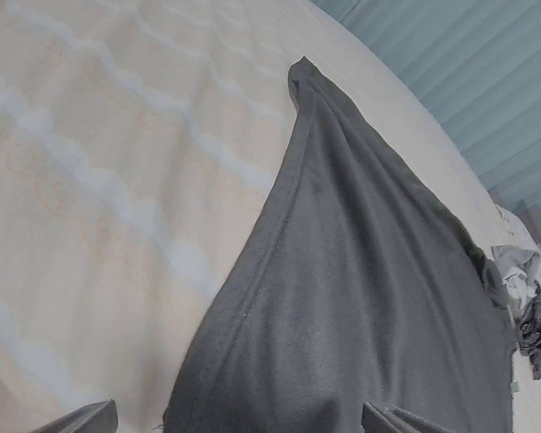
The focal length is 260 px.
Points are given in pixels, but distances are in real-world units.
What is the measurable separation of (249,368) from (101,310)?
0.066 meters

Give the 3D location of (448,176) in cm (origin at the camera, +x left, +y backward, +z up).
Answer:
(-42.6, -59.0, 11.3)

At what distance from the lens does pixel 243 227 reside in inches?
5.59

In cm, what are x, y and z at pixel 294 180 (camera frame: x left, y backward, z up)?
(-1.6, -18.0, 2.4)

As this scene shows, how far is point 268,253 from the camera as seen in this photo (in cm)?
13.6

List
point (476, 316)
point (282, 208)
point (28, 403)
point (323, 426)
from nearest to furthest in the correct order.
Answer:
point (28, 403) < point (323, 426) < point (282, 208) < point (476, 316)

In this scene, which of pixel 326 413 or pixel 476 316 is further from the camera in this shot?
pixel 476 316

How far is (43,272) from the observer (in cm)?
7.7

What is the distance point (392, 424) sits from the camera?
0.208 feet

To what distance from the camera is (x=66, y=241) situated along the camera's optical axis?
8.7 centimetres

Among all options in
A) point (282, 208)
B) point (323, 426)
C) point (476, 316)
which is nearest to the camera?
point (323, 426)

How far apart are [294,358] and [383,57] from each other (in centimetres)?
168.8

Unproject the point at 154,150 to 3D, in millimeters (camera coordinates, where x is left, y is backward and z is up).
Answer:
(61, -135, 38)

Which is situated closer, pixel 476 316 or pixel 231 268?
pixel 231 268

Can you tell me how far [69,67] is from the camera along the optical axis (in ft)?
0.432

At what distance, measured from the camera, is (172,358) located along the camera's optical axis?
8.9cm

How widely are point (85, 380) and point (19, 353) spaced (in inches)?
1.16

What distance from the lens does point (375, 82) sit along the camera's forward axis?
62.0cm

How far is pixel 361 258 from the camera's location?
0.182 meters

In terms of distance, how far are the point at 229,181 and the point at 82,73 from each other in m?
0.117

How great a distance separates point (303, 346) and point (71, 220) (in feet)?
0.399

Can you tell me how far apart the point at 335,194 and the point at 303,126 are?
0.236 feet
